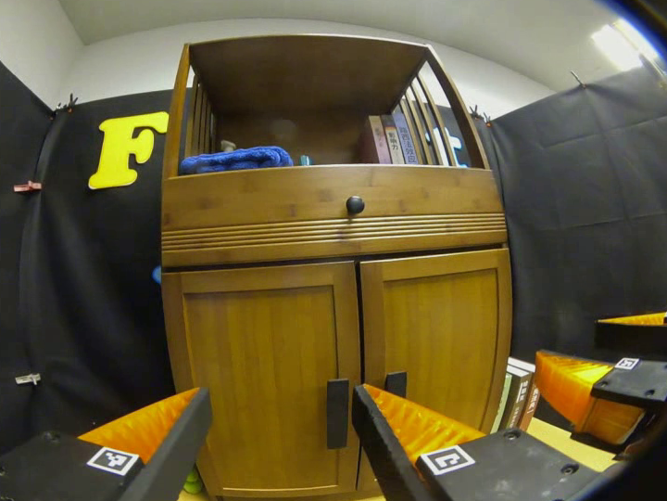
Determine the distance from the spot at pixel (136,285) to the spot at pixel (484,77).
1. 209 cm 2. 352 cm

1. 209 cm

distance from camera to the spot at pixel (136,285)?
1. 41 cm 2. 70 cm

2. 70 cm

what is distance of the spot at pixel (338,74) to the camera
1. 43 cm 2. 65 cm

2. 65 cm

